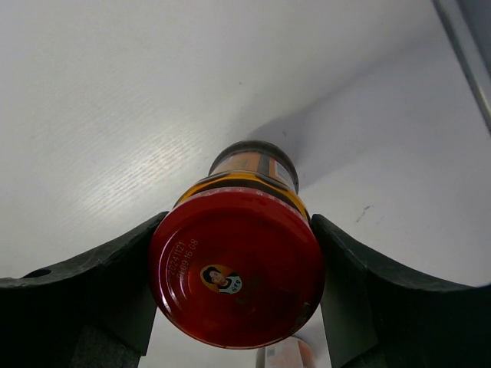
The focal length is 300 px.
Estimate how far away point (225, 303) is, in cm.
11.4
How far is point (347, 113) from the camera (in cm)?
24.8
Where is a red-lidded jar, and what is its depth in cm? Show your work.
Pixel: (230, 245)
Endpoints: (207, 177), (260, 346)
Apparent size = √((260 − 207)² + (346 − 177)²) = 177 px
Real size ≈ 7.0 cm
Distance from the camera = focal length × real size / apparent size = 300 × 7.0 / 177 = 11.9 cm
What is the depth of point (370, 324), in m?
0.07
